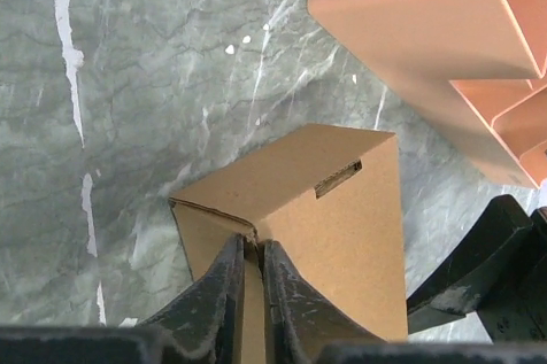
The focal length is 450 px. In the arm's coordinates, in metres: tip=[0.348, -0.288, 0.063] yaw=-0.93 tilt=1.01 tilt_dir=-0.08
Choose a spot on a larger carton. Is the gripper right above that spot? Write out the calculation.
Larger carton: pixel (318, 192)
Spot straight below the gripper: (204, 232)
Error right in the image ≈ 0.026 m
Error up in the image ≈ 0.016 m
Image right, in the arm's axes = (cos(yaw), sin(yaw)) = (cos(-0.93), sin(-0.93)) = (0.598, -0.802)
Image up, in the arm's axes = (-sin(yaw), cos(yaw)) = (0.802, 0.598)
Move = error right · image right + error up · image up = 0.026 · (0.598, -0.802) + 0.016 · (0.802, 0.598) = (0.028, -0.011) m
Target = tip + move = (0.348, -0.288) + (0.028, -0.011) = (0.376, -0.299) m
Distance to move = √(0.028² + (-0.011)²) = 0.030 m
Lined up (within 0.02 m)? 0.030 ≥ 0.02, so no
